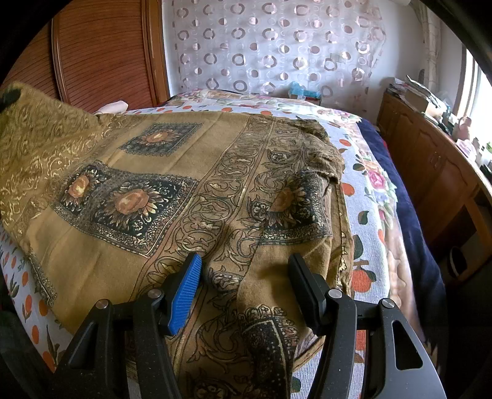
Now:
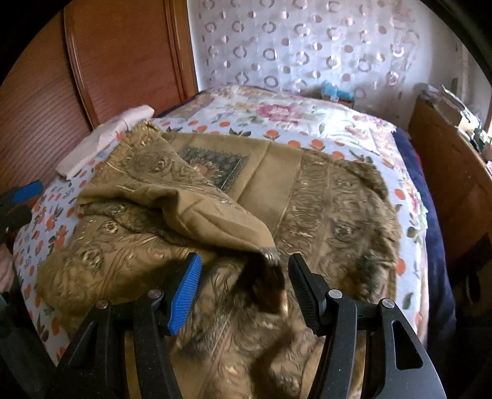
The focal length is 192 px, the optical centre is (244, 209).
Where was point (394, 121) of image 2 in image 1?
[360, 114]
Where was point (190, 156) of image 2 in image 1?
[155, 129]
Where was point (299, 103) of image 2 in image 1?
[266, 102]
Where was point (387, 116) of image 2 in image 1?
[354, 111]
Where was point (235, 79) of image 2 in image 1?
[205, 85]
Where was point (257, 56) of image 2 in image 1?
[227, 61]
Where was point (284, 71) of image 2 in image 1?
[253, 75]
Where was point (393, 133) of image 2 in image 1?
[358, 122]
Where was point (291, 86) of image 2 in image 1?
[259, 89]
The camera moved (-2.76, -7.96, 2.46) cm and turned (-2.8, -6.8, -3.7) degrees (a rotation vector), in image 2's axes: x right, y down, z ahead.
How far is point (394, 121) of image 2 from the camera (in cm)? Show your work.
Match in image 1: (360, 114)
Lens distortion: too large to triangulate
Estimated depth: about 128.4 cm
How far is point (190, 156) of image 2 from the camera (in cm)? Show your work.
Match in image 1: (155, 129)
Lens distortion: too large to triangulate
Estimated depth: about 24.9 cm
